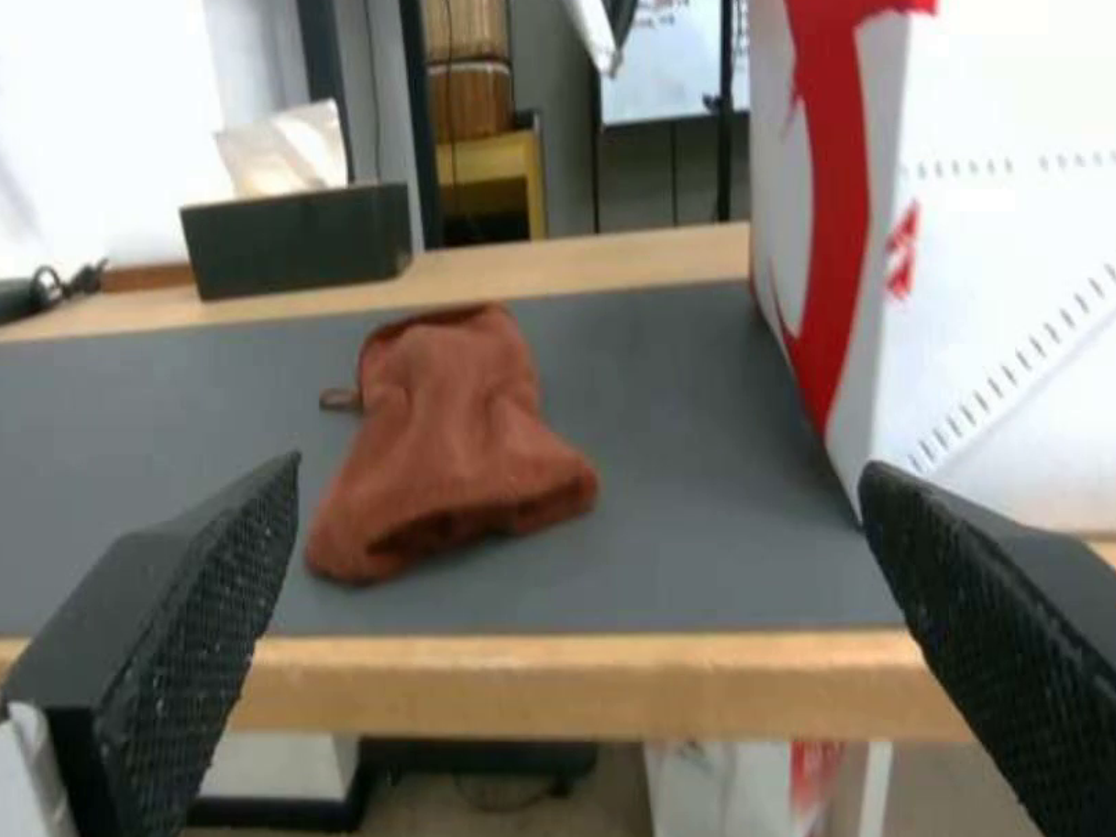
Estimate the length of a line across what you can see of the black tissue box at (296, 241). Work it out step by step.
Physical size ≈ 24.8 cm
Endpoints: (189, 254), (409, 228)
Size in pixels = √((409 - 189)² + (254 - 228)²) = 222 px
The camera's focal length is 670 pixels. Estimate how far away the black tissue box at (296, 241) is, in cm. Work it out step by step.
Depth = focal length × physical size / size in pixels = 670 × 24.8 / 222 = 74.8 cm
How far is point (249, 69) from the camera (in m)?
0.973
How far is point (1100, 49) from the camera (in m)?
0.200
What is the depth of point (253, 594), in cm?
10.2
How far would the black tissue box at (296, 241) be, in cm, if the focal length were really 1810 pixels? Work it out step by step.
Depth = focal length × physical size / size in pixels = 1810 × 24.8 / 222 = 202.2 cm
